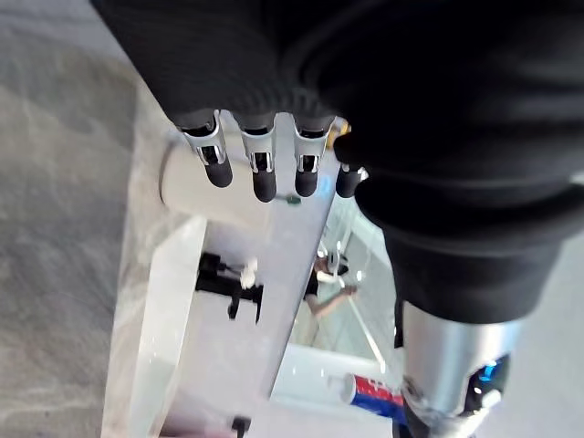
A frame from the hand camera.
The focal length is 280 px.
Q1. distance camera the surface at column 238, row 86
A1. roughly 73 mm

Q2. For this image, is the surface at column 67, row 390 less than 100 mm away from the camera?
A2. nope

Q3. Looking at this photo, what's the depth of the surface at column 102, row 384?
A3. roughly 284 mm

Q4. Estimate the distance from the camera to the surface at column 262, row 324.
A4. roughly 853 mm

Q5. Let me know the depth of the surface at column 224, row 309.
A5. roughly 825 mm

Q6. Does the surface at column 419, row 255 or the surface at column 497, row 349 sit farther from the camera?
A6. the surface at column 497, row 349

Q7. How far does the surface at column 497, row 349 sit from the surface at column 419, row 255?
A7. roughly 90 mm

